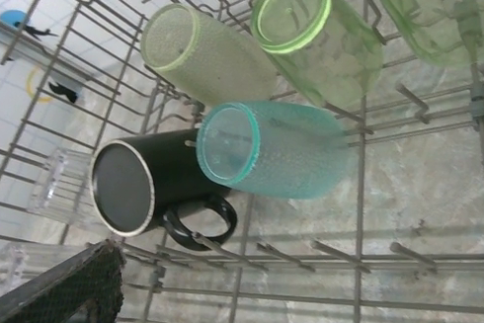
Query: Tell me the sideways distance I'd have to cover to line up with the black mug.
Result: 12.0 cm to the left
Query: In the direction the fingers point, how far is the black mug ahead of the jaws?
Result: 17.4 cm
